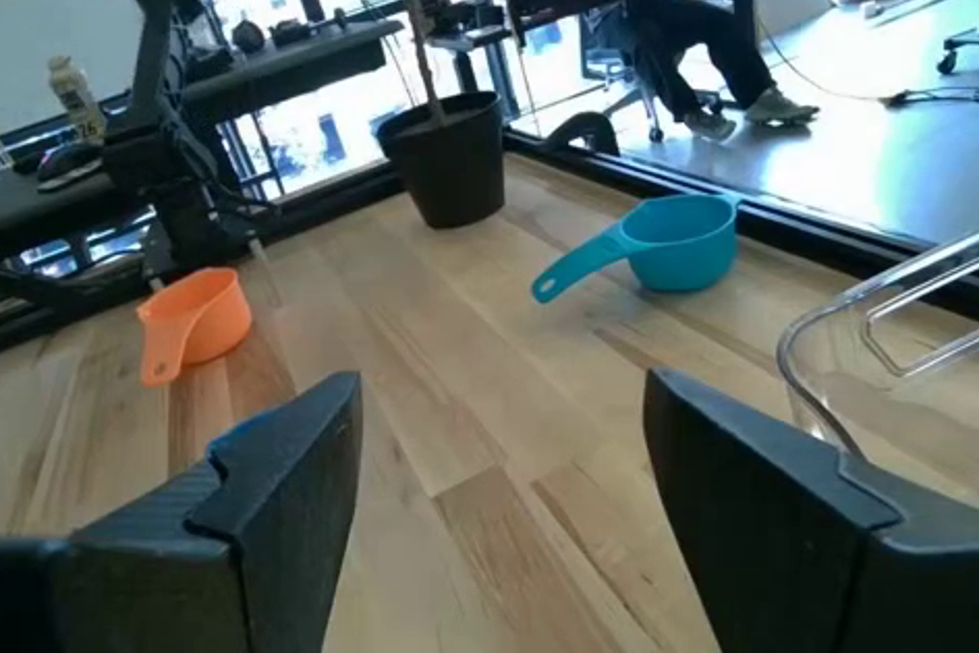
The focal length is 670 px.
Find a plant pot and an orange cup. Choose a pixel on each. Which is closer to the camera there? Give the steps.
Plant pot: at (446, 158), depth ≈ 59.4 cm
Orange cup: at (193, 314), depth ≈ 50.7 cm
Depths: 50.7 < 59.4
Answer: orange cup
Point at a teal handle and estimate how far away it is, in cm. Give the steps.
Pixel: (608, 247)
Edge pixels: (533, 290), (627, 238)
Size in pixels = √((627 − 533)² + (290 − 238)²) = 107 px
Real size ≈ 6.7 cm
Depth = focal length × real size ÷ size in pixels = 670 × 6.7 ÷ 107 = 42.0 cm
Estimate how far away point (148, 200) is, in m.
0.695
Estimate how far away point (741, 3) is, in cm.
256.3
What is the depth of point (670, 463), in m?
0.096
